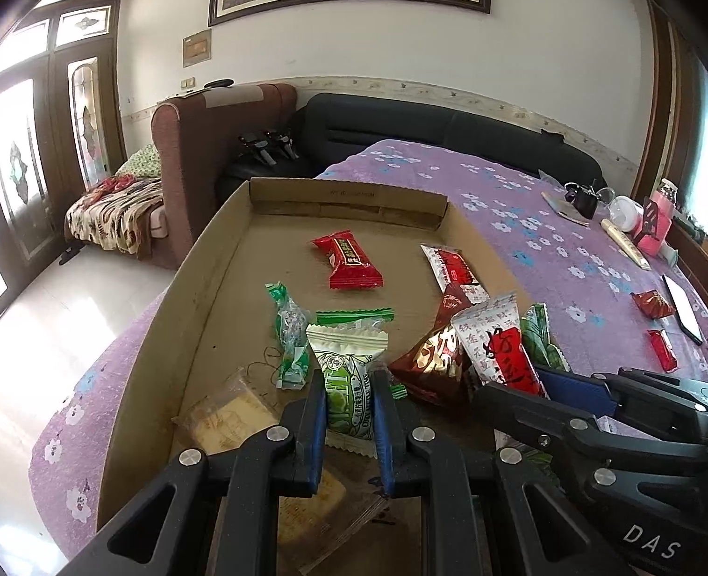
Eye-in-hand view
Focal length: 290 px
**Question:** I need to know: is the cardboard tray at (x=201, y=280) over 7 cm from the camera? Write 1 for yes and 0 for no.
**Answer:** 1

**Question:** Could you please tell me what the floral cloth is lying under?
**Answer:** The floral cloth is under the open cardboard box.

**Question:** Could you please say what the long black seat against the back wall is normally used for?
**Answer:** It is a sofa, normally used for sitting on.

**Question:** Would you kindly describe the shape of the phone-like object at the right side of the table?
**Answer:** It is a flat, thin rectangle.

